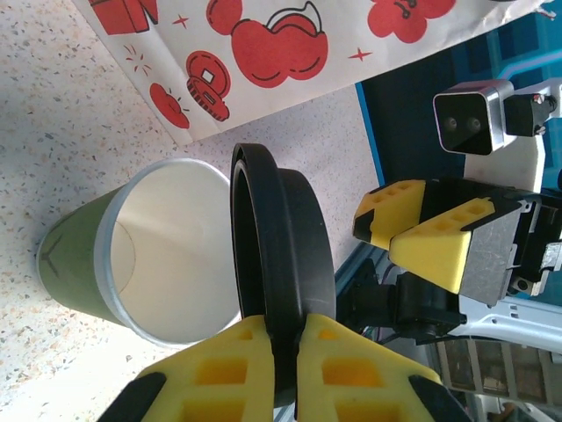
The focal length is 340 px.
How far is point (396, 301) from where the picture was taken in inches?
18.49

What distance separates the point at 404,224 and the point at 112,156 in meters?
0.214

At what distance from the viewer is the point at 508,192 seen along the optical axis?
19.8 cm

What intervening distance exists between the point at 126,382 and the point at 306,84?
0.764 ft

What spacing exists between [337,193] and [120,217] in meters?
0.366

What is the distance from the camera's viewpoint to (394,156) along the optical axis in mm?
745

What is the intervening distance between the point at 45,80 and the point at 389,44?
0.692 ft

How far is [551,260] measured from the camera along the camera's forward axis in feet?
0.642

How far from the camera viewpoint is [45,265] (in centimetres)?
18.7

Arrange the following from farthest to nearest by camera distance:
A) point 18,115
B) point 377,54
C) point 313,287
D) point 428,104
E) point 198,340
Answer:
point 428,104
point 18,115
point 377,54
point 198,340
point 313,287

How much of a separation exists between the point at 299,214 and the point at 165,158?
0.709 feet

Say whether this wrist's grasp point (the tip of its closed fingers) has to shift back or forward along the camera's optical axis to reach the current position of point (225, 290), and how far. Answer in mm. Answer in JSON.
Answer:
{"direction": "forward", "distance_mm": 102}

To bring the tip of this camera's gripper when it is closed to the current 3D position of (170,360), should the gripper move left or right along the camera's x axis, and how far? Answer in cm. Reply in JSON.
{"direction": "left", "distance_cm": 2.3}

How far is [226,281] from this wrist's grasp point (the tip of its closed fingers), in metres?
0.110

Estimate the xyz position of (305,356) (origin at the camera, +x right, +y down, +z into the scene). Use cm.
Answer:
(0.5, 2.9, 6.8)

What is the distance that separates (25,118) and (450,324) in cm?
47.1

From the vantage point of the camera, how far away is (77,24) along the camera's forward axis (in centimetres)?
23.7

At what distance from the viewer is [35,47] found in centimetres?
21.4

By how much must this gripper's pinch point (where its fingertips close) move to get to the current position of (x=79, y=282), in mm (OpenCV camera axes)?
(-91, -2, 58)

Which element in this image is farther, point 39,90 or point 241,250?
point 39,90

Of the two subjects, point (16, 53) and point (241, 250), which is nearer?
point (241, 250)

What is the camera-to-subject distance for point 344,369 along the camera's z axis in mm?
70

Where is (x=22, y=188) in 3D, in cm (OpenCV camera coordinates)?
(-15.2, -1.3, 19.9)

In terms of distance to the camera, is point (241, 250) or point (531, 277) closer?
point (241, 250)

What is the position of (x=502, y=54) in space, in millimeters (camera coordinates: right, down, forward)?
(388, -272, 591)

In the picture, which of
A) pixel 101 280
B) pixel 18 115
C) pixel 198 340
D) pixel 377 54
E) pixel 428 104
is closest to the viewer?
pixel 101 280

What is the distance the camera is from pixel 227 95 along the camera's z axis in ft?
0.771
